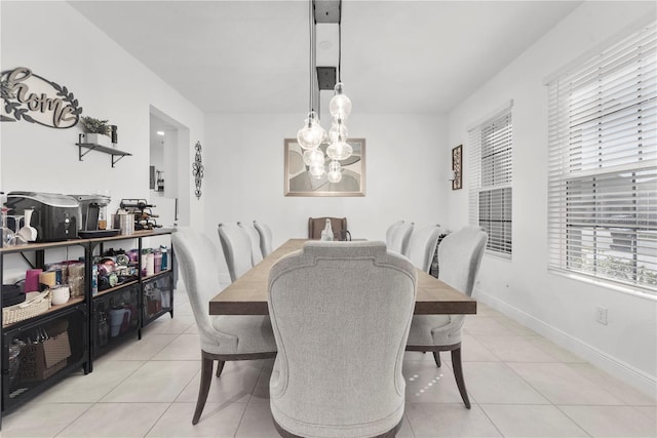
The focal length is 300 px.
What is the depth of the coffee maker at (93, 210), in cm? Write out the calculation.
Edges: (71, 196), (109, 196)
True size ≈ 28.1 cm
Size in pixels = 109 − 71 = 38 px
Depth = focal length × true size / size in pixels = 300 × 28.1 / 38 = 221.8 cm
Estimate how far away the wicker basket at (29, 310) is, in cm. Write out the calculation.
Edges: (2, 316), (50, 297)
True size ≈ 29.0 cm
Size in pixels = √((50 − 2)² + (316 − 297)²) = 52 px
Depth = focal length × true size / size in pixels = 300 × 29.0 / 52 = 167.3 cm
